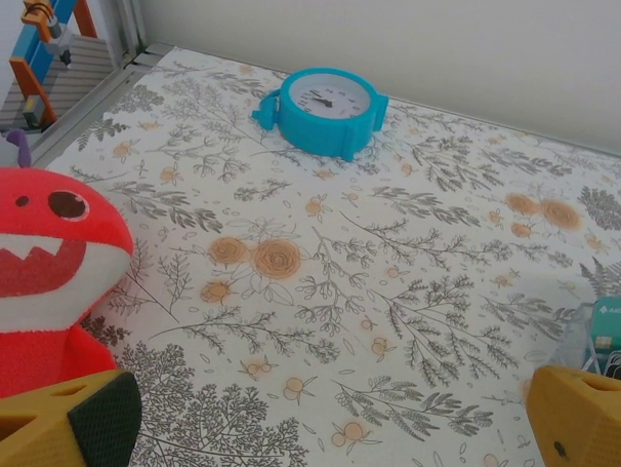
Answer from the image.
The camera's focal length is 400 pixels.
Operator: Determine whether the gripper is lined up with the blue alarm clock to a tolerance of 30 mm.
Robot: yes
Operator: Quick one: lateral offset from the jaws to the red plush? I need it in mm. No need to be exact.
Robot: Should be 152 mm to the left.
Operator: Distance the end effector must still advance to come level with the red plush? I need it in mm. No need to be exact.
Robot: 137 mm more.
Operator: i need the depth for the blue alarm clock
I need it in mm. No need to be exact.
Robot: Estimated at 423 mm.
